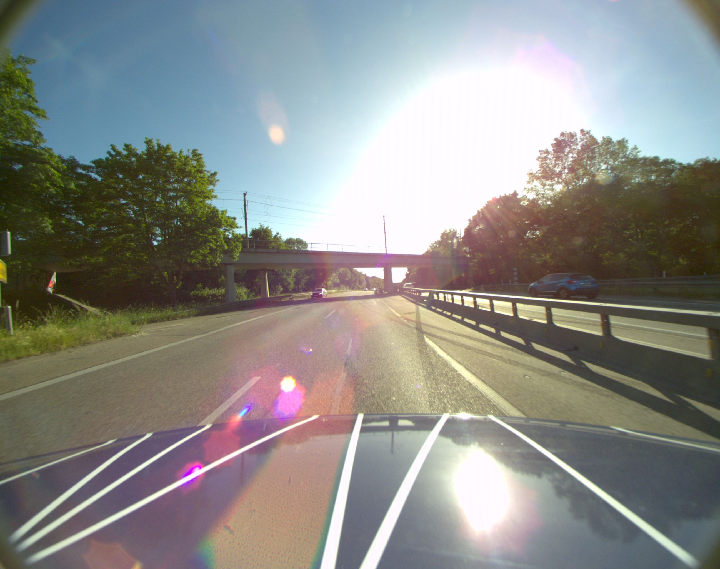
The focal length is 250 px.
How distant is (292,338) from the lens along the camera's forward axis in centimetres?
832

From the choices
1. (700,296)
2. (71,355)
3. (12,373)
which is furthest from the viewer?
(700,296)

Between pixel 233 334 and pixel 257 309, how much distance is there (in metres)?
13.5

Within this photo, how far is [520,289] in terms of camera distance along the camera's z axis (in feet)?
88.0

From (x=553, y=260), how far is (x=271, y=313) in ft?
133

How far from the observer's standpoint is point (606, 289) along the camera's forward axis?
12333 millimetres

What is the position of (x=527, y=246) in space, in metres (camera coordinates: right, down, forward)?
(26.81, -6.61, 40.80)

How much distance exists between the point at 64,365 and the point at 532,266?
50.0 metres

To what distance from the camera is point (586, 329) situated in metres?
6.57

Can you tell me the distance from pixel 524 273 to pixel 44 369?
50682 mm

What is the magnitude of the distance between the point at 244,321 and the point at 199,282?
106 ft

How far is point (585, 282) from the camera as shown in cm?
1331

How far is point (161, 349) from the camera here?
24.4ft

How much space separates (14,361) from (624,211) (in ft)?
161

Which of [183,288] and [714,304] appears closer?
[714,304]

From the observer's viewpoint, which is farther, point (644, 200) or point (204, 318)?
point (644, 200)

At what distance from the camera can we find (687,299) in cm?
1271

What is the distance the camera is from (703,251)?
28.2 meters

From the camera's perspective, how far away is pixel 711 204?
2519 centimetres

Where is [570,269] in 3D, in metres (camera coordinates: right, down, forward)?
(30.79, -2.69, 37.14)

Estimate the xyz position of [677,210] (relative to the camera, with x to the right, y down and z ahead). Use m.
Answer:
(32.88, -7.94, 26.27)

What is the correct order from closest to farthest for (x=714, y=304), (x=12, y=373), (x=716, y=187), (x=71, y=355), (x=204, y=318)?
(x=12, y=373) → (x=71, y=355) → (x=714, y=304) → (x=204, y=318) → (x=716, y=187)
